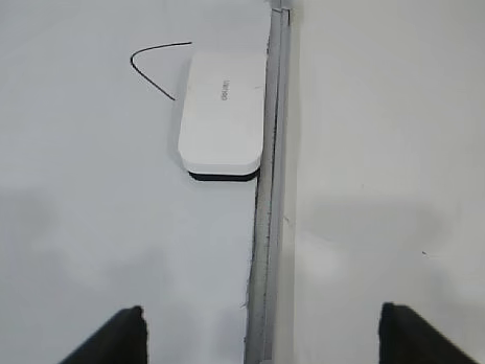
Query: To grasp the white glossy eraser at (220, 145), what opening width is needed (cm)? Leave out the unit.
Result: 5.9
